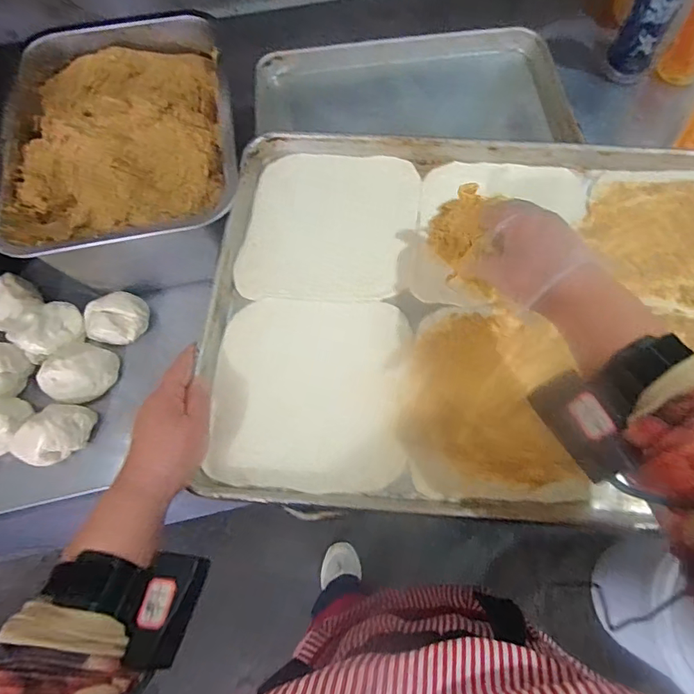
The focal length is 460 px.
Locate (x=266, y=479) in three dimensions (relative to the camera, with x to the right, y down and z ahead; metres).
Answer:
(-0.070, 0.120, 0.428)

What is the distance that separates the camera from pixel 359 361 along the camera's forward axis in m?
0.46

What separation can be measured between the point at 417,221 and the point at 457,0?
68.7 cm

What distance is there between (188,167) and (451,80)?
14.54 inches

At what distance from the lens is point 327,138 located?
535 mm

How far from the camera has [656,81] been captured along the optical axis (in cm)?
72.8

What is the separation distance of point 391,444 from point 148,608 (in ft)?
0.71

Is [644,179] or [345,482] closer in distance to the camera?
[345,482]

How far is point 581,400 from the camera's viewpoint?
0.919 feet

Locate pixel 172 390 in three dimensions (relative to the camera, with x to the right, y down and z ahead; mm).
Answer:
(-151, 38, 418)

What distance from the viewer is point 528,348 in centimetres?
43.9

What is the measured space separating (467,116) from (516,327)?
0.33 metres

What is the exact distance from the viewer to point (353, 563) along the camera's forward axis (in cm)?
119.0

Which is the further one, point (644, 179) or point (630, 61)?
point (630, 61)

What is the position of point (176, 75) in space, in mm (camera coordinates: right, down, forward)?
(-231, -372, 639)

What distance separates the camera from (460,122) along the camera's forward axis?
598mm

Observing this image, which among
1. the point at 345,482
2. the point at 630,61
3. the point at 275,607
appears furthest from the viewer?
the point at 275,607

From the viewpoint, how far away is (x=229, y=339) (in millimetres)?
469

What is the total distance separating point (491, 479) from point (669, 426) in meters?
0.18

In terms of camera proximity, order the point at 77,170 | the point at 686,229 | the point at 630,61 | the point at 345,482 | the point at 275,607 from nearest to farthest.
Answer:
the point at 345,482 → the point at 686,229 → the point at 77,170 → the point at 630,61 → the point at 275,607

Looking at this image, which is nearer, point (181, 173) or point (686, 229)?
point (686, 229)

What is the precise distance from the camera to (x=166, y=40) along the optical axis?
612 mm

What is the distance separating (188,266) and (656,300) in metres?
0.55
